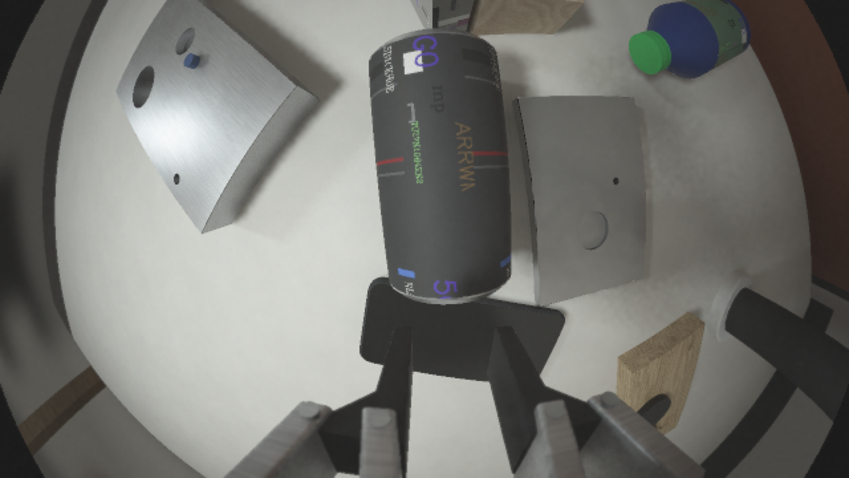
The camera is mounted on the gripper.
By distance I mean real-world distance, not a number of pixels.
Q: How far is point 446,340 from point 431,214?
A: 114 millimeters
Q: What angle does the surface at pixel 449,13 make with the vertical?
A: 0 deg
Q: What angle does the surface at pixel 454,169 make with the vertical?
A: 85 deg
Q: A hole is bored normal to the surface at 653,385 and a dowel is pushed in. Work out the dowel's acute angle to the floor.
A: 90 deg
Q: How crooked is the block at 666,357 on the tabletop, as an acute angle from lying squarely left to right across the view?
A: 69 deg
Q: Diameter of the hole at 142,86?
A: 37 millimeters
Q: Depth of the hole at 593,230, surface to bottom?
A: 3 millimeters
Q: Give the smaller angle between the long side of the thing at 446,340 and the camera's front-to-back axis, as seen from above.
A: 82 deg
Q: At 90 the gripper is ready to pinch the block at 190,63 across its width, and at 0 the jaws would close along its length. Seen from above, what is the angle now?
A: 43 deg
